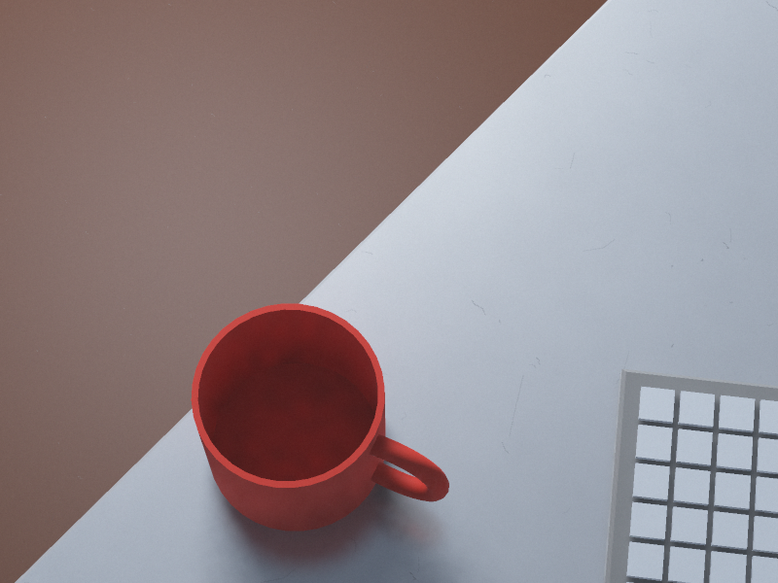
Please estimate how far the spot at (x=177, y=394) lies from the spot at (x=722, y=466).
Options: 10.0 inches | 5.4 inches | 34.9 inches | 18.7 inches
34.9 inches
So how far away from us is the mug near (x=300, y=420) in this picture?
Options: 36.6 inches | 63.4 inches
36.6 inches
How far back from the lens is the spot at (x=268, y=291)?
Options: 69.3 inches | 105.7 inches
69.3 inches
Measure the straight-line distance from the spot at (x=602, y=59) to the mug near (x=300, y=420).
Options: 6.2 inches | 9.8 inches
9.8 inches
What distance is the spot at (x=722, y=466) from the camera at?
Options: 35.7 inches | 64.2 inches
35.7 inches
